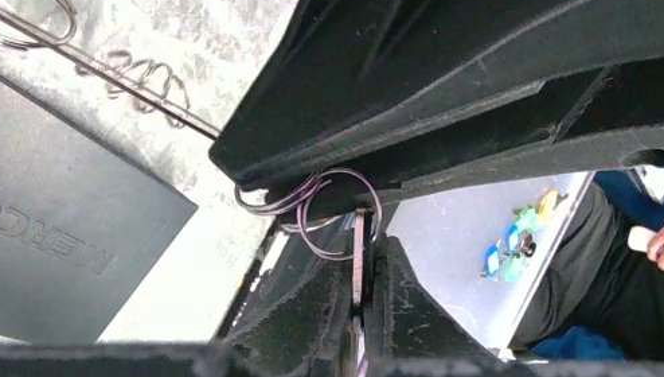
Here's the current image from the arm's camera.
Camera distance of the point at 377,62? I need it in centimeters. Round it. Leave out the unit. 10
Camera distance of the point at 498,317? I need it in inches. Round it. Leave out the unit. 32
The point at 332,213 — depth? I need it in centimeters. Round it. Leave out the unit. 12
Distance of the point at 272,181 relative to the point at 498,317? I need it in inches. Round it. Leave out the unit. 30
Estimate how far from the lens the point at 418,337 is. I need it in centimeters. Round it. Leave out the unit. 8
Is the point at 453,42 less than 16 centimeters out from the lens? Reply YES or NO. YES
